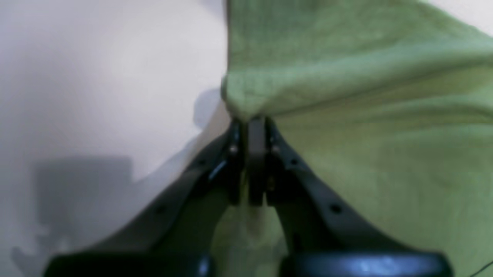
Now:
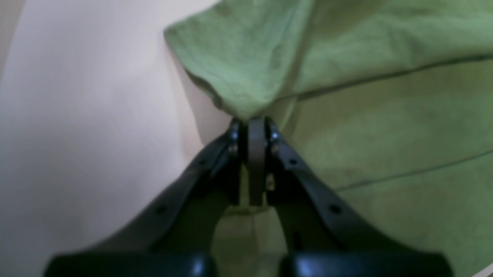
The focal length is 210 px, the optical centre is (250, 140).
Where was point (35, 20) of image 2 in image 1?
out of view
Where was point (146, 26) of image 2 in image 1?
[175, 90]
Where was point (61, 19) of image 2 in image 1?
[41, 35]
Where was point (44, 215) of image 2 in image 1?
out of view
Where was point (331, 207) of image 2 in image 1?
on the gripper
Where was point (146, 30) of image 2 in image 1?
[174, 96]
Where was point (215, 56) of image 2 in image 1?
hidden
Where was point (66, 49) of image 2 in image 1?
[37, 82]
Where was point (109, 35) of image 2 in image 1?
[117, 85]
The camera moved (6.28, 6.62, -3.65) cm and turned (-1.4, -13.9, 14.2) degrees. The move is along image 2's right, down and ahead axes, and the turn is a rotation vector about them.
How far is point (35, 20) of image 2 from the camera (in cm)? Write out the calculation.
In image 1: out of view, so can't triangulate
Depth by eye ≈ 16.8 cm
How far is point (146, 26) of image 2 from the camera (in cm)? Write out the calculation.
In image 1: (175, 90)
Lens distortion: small
With the camera's turn undone = (175, 90) rotated by (1.4, 13.9, -14.2) degrees = (218, 101)
Shift in y = 101 - 26 = 75 px
Pixels from centre = 101 - 140 = -39 px
Depth = (focal length · move down - pixels from centre · move ahead) / shift = (210 · 6.62 - (-39) · (-3.65)) / 75 = (1390.2 - 142.35) / 75 = 1247.85 / 75 = 16.6 cm
